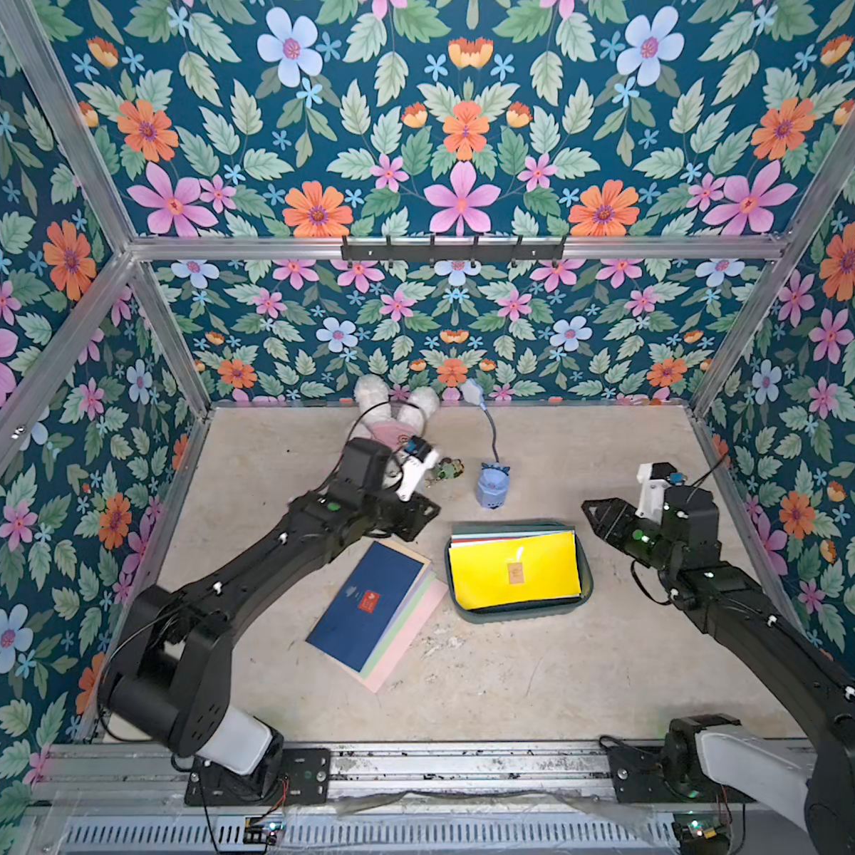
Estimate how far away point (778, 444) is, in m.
1.003
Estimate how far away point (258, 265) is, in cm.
98.8
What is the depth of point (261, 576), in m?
0.516
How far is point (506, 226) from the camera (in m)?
0.932
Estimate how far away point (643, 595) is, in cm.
74.0
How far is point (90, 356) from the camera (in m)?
0.879
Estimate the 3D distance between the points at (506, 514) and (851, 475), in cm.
56.8
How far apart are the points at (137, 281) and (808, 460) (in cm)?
126.1
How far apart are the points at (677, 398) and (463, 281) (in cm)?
62.0
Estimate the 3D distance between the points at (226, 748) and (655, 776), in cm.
59.0
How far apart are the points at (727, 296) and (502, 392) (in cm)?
49.5
